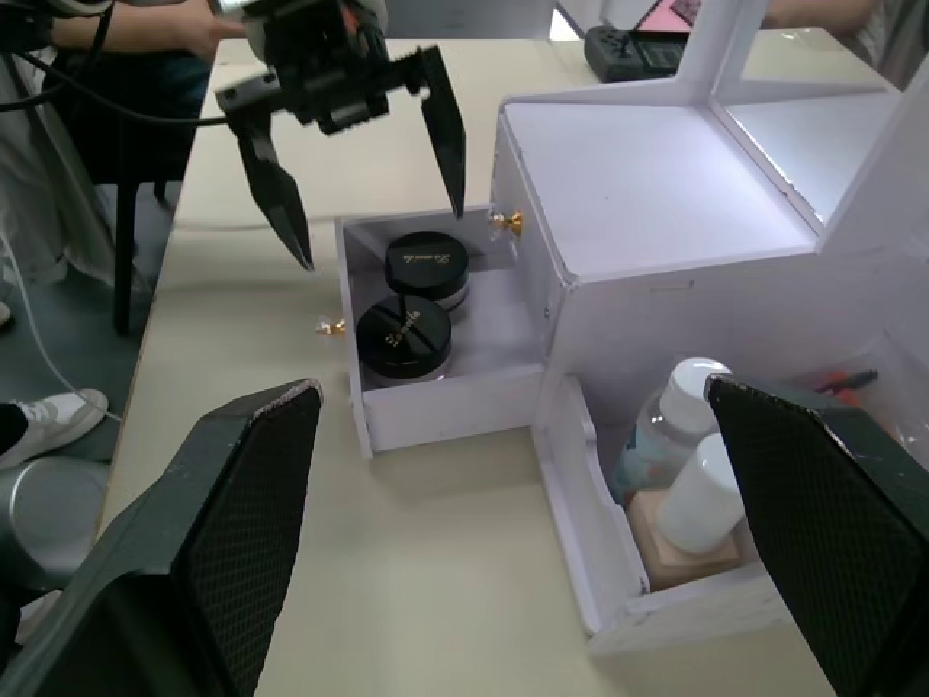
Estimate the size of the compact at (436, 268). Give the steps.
Real size ~ 5.2 cm
Opposite edges: (388, 252), (467, 279)
Size in pixels = sqrt((467 - 388)**2 + (279 - 252)**2) = 83 px
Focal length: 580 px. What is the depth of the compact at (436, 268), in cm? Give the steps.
Distance = focal length * real size / size in pixels = 580 * 5.2 / 83 = 36.3 cm
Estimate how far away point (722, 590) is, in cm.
19.6
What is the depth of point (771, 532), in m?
0.084
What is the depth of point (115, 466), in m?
0.300
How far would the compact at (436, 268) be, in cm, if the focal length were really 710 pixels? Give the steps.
Distance = focal length * real size / size in pixels = 710 * 5.2 / 83 = 44.5 cm
